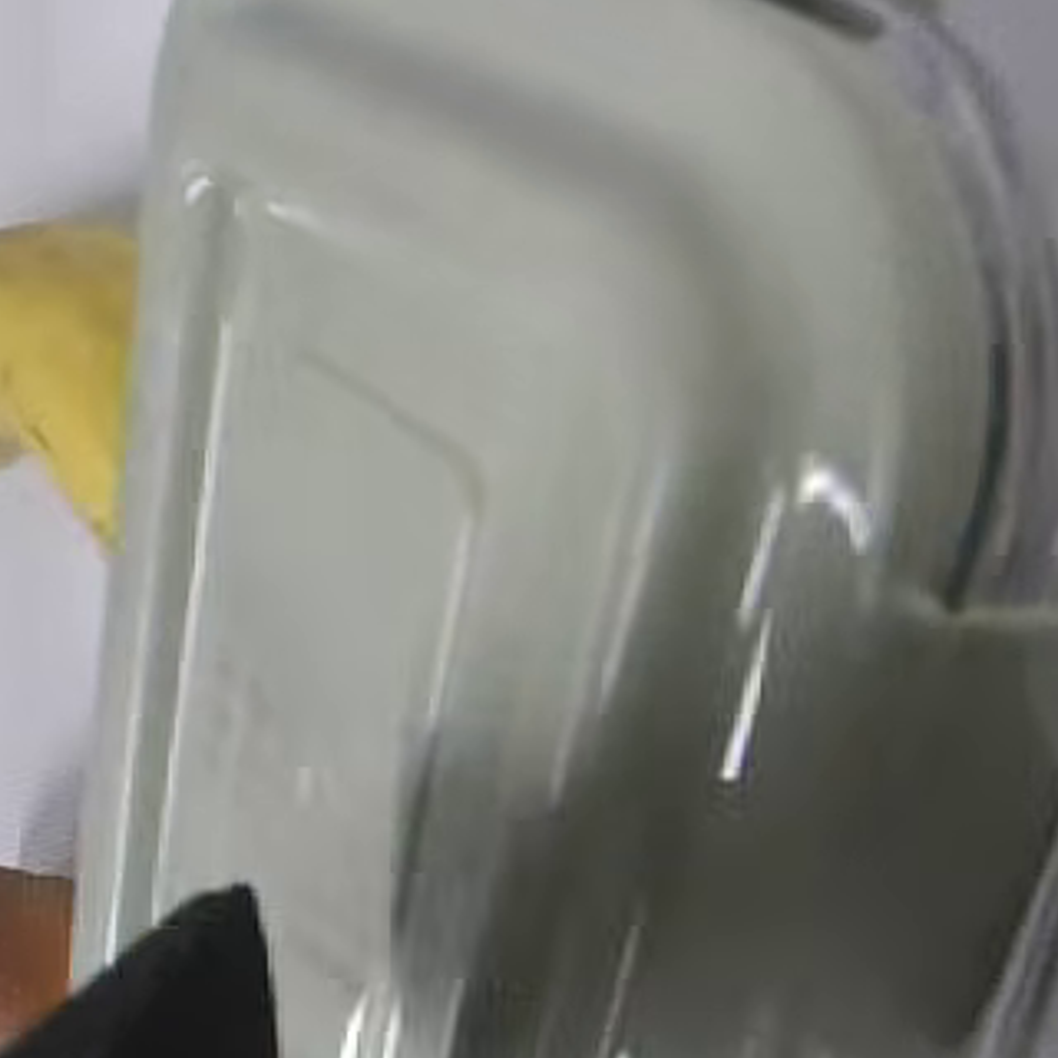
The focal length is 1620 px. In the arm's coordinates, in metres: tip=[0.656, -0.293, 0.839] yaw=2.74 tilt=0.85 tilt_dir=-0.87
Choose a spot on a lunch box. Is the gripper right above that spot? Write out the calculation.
Lunch box: at (580, 586)
Going straight down, the gripper lands at: (699, 994)
Gap right in the image ≈ -0.001 m
Gap up in the image ≈ 0.031 m
Image right, in the arm's axes = (cos(yaw), sin(yaw)) = (cos(2.74), sin(2.74)) = (-0.920, 0.391)
Image up, in the arm's axes = (-sin(yaw), cos(yaw)) = (-0.391, -0.920)
Move = gap right × image right + gap up × image up = -0.001 × (-0.920, 0.391) + 0.031 × (-0.391, -0.920) = (-0.011, -0.029) m
Target = tip + move = (0.656, -0.293) + (-0.011, -0.029) = (0.645, -0.322) m
Length of the move = √((-0.011)² + (-0.029)²) = 0.031 m
Lined up (within 0.02 m)? 0.031 ≥ 0.02, so no
